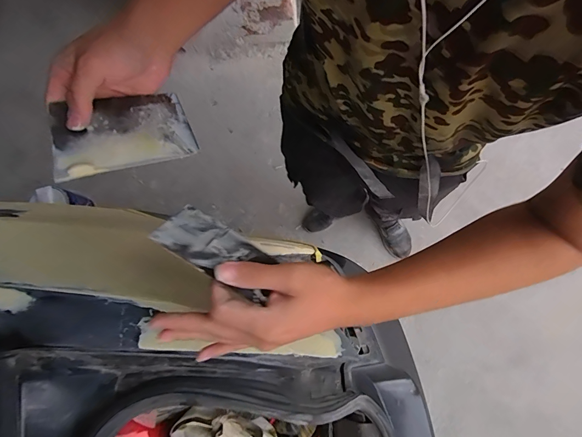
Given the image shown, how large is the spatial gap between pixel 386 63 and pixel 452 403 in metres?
1.299

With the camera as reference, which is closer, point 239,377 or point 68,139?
point 68,139

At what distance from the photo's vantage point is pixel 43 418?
1.291ft

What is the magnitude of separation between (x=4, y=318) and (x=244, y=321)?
285 mm

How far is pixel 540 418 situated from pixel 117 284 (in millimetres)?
1496

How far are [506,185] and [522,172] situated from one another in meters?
0.079

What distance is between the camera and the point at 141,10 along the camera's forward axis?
1.133 ft

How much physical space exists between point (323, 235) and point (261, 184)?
13.17 inches

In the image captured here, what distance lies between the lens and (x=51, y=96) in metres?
0.348

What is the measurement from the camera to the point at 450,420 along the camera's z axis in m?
1.171

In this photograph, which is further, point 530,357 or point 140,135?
point 530,357

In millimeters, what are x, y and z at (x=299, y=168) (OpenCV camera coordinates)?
(23, -109, 751)

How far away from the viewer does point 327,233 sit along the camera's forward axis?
137.2 centimetres

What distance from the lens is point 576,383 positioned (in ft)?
3.860

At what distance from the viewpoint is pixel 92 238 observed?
521 mm

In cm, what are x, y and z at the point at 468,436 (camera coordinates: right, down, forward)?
(63.4, 77.7, 115.8)

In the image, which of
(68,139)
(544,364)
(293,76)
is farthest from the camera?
(544,364)

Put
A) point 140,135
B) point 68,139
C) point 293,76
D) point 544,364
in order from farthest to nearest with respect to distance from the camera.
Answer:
point 544,364 > point 293,76 > point 140,135 > point 68,139

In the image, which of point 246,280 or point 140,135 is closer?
point 246,280

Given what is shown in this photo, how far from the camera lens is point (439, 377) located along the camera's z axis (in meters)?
1.208

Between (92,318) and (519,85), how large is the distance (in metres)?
0.459

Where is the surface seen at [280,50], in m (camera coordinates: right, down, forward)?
(-0.041, -0.755, 1.560)

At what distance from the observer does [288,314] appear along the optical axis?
0.280 meters
